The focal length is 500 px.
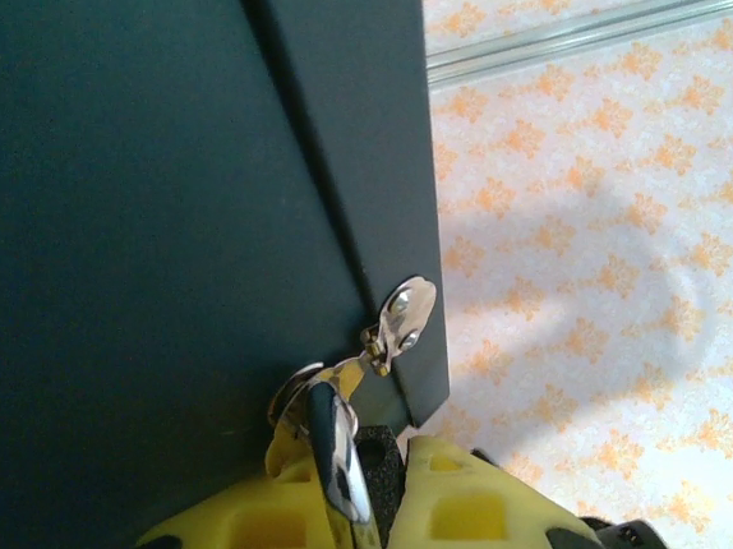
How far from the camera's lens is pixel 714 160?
2.169ft

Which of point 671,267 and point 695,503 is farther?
point 671,267

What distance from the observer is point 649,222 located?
2.145ft

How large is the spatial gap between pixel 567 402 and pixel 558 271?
168 mm

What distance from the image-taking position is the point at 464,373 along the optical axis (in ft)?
2.092

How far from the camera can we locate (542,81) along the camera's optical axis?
70.9 centimetres

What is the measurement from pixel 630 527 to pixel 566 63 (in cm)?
65.6

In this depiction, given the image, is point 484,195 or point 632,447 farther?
point 484,195

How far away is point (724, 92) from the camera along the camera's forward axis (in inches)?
26.70

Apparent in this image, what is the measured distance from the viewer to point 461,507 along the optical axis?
70 mm

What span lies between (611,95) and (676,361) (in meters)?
0.369

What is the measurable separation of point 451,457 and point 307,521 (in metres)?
0.027

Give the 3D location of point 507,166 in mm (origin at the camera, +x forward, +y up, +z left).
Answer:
(690, 148, -194)

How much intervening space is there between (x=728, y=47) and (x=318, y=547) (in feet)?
2.881

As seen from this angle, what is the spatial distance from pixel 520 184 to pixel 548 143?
71 millimetres

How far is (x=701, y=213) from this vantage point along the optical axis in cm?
64.8

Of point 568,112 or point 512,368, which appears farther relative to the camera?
point 568,112

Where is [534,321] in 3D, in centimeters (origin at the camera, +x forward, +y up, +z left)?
(64.3, -6.0, -21.6)

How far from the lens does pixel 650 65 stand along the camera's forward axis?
69.7 centimetres

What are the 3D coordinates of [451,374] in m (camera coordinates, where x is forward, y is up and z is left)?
(0.639, -0.128, -0.109)

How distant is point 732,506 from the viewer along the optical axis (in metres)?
0.573
